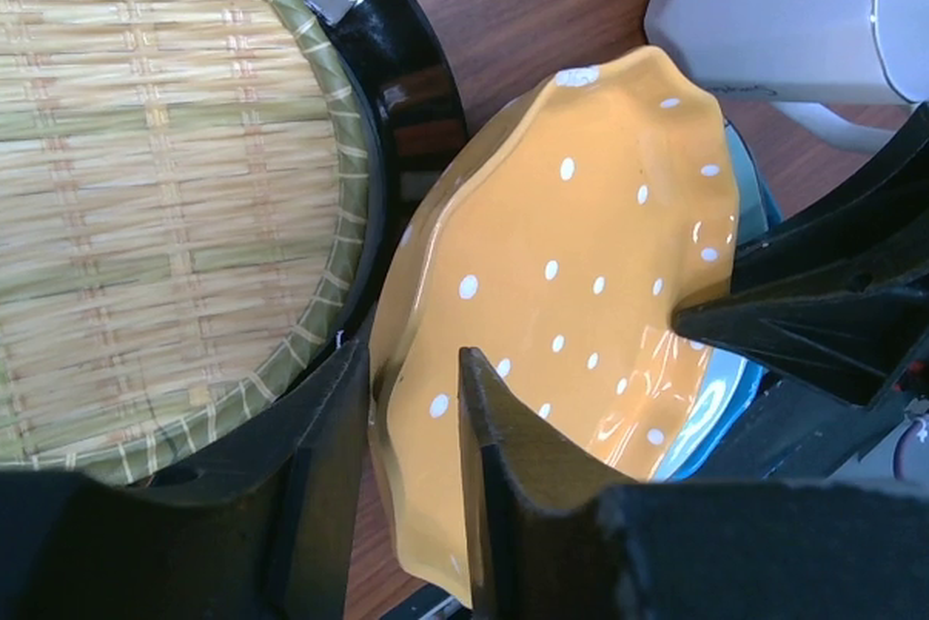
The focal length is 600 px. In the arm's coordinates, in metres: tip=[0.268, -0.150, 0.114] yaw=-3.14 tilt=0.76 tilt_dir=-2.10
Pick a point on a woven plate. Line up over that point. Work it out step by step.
Woven plate: pixel (156, 158)
Where the gripper would land: (337, 292)
Gap right in the image ≈ -0.052 m
Gap up in the image ≈ 0.045 m
Image right, in the arm's axes = (cos(yaw), sin(yaw)) = (cos(-3.14), sin(-3.14)) = (-1.000, -0.002)
Image up, in the arm's axes = (-sin(yaw), cos(yaw)) = (0.002, -1.000)
Move = gap right · image right + gap up · image up = -0.052 · (-1.000, -0.002) + 0.045 · (0.002, -1.000) = (0.052, -0.045) m
Goal = tip + move = (0.268, -0.150) + (0.052, -0.045) = (0.320, -0.195) m
Length of the move = √(0.052² + (-0.045)²) = 0.069 m
Lined up already (within 0.02 m)? 0.069 ≥ 0.02, so no
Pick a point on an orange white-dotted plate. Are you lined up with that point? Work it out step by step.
Orange white-dotted plate: pixel (550, 256)
Where the gripper would land: (337, 292)
Gap right in the image ≈ 0.066 m
Gap up in the image ≈ 0.013 m
Image right, in the arm's axes = (cos(yaw), sin(yaw)) = (cos(-3.14), sin(-3.14)) = (-1.000, -0.002)
Image up, in the arm's axes = (-sin(yaw), cos(yaw)) = (0.002, -1.000)
Move = gap right · image right + gap up · image up = 0.066 · (-1.000, -0.002) + 0.013 · (0.002, -1.000) = (-0.066, -0.013) m
Goal = tip + move = (0.268, -0.150) + (-0.066, -0.013) = (0.202, -0.163) m
Length of the move = √((-0.066)² + (-0.013)²) = 0.067 m
Lined up (within 0.02 m)? 0.067 ≥ 0.02, so no
